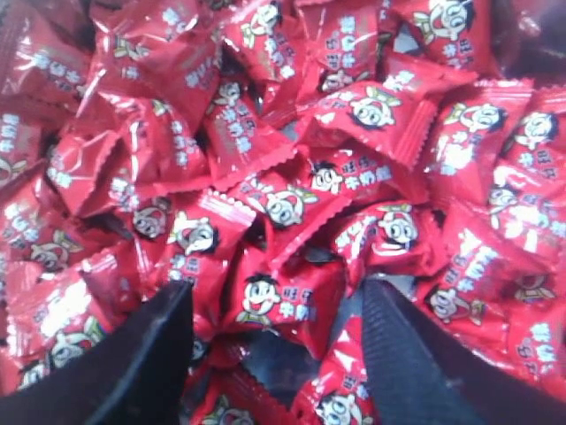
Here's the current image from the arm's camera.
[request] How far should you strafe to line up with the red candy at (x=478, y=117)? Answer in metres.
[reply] 0.059 metres right
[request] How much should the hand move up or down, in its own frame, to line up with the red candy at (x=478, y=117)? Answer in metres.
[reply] 0.048 metres up
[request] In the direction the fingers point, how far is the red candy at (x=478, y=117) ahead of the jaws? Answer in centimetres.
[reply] 2.7 centimetres
